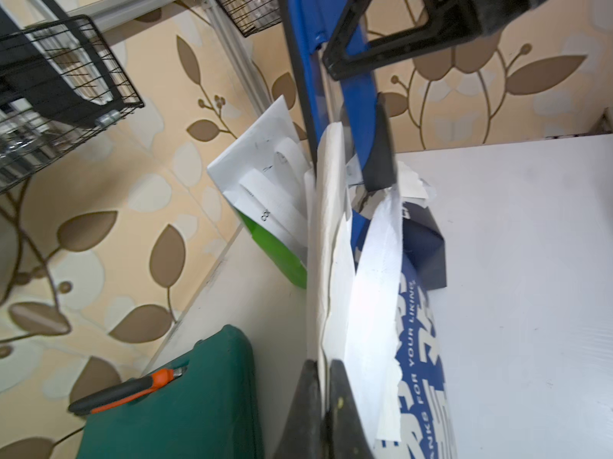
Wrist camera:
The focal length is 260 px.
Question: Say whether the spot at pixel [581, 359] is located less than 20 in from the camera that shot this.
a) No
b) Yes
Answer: b

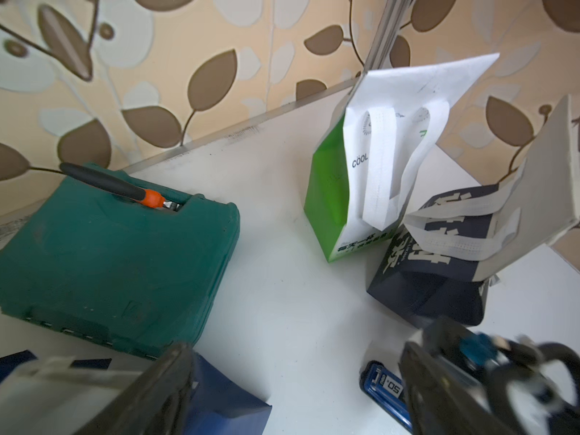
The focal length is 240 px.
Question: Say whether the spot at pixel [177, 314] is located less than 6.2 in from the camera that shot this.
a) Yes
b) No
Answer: b

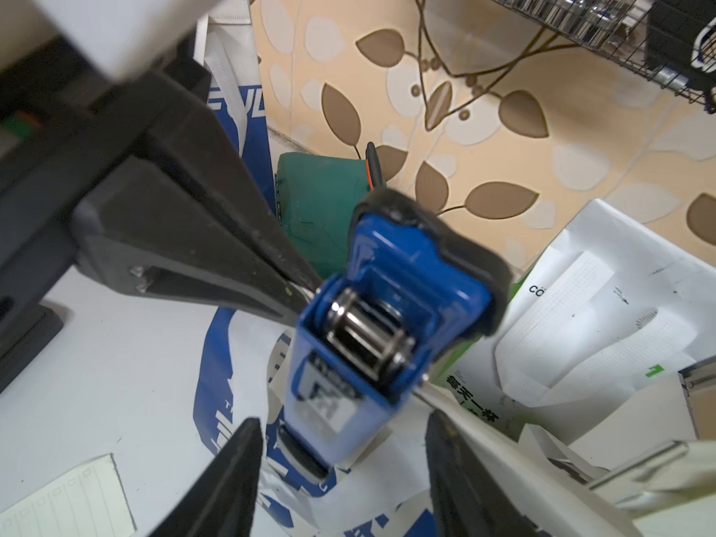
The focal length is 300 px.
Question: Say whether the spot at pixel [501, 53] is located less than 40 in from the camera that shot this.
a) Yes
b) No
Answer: a

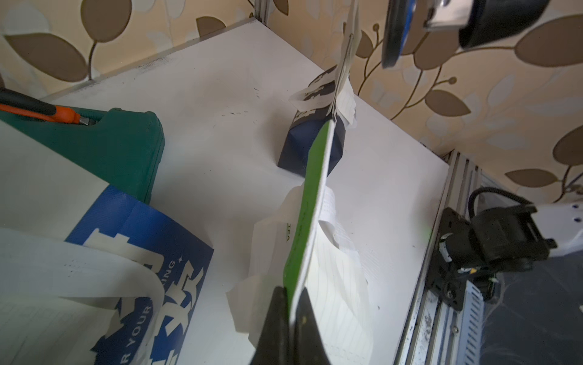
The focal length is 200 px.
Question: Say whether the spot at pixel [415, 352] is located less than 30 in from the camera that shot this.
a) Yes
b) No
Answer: a

